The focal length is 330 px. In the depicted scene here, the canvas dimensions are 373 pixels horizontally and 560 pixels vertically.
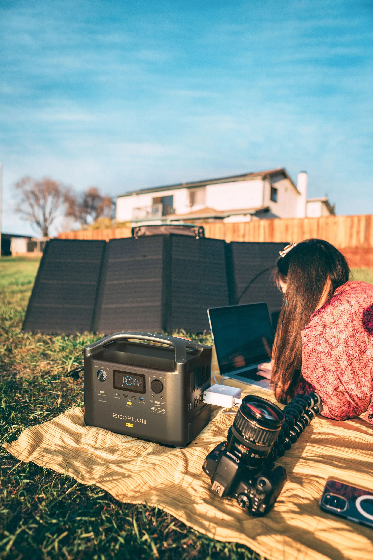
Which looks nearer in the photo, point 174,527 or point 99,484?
point 174,527

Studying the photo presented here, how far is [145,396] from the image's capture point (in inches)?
63.4

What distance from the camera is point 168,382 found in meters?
1.54

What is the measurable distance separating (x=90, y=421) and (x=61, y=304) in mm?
2677

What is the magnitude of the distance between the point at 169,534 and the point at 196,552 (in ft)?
0.39

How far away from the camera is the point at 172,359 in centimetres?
166

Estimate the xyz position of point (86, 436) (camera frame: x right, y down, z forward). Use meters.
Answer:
(-0.55, 0.86, 1.82)

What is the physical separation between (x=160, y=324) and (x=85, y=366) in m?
2.18

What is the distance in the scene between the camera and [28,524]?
121 cm

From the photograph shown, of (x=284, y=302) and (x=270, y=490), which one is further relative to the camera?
(x=284, y=302)

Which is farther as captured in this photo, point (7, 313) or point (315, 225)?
point (315, 225)

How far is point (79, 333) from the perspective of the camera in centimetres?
404

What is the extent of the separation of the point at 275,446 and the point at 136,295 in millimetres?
2921

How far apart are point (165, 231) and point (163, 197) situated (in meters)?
25.8

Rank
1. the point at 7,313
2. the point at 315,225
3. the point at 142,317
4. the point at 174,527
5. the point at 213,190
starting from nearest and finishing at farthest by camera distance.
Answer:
the point at 174,527 < the point at 142,317 < the point at 7,313 < the point at 315,225 < the point at 213,190

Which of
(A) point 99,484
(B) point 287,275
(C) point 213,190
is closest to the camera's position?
(A) point 99,484

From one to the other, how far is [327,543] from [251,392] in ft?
4.59

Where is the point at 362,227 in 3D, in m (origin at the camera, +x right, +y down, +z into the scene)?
(5.96, -1.78, 11.27)

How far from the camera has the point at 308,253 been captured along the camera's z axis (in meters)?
2.00

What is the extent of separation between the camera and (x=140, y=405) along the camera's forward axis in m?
1.64

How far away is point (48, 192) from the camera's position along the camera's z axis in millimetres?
40656

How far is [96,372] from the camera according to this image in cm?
172

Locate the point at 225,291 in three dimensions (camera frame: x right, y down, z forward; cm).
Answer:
(51, 15, 434)
